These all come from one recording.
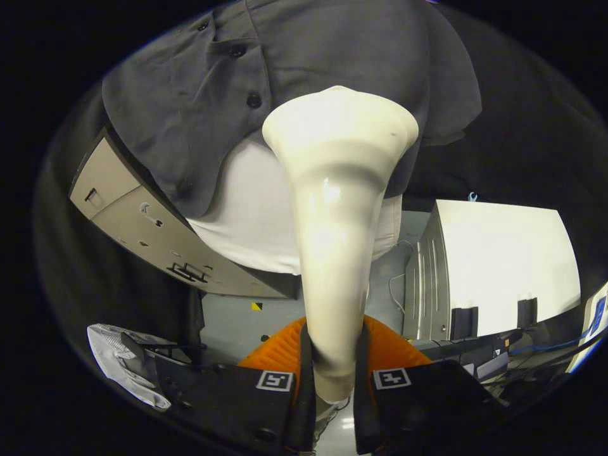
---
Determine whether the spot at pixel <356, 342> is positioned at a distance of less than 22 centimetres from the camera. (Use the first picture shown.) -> Yes.
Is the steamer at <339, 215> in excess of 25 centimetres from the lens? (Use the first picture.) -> No.
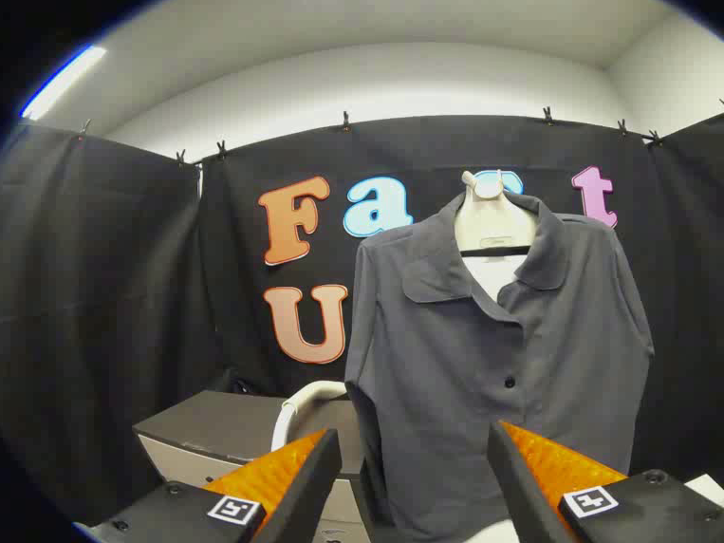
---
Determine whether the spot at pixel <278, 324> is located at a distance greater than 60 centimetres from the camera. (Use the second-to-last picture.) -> Yes.
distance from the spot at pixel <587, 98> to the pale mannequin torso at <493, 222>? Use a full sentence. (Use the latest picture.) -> The distance from the spot at pixel <587, 98> to the pale mannequin torso at <493, 222> is 141.2 centimetres.
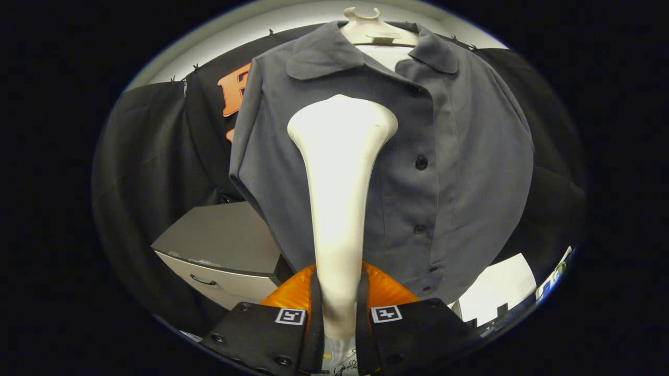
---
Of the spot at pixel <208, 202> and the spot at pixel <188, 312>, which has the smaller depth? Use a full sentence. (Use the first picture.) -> Of the spot at pixel <208, 202> and the spot at pixel <188, 312>, the one in front from the camera's view is the spot at pixel <208, 202>.
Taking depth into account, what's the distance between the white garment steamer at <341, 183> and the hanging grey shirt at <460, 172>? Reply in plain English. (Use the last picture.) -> Straight-line distance, the white garment steamer at <341, 183> to the hanging grey shirt at <460, 172>: 17.3 centimetres.
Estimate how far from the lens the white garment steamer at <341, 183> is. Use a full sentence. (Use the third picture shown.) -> The white garment steamer at <341, 183> sits 10.9 centimetres from the camera.
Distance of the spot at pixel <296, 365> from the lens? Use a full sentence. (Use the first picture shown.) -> In camera coordinates, the spot at pixel <296, 365> has a depth of 7.8 centimetres.
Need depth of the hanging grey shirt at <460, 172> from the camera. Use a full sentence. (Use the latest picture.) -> The camera sees the hanging grey shirt at <460, 172> at a depth of 18.0 centimetres.
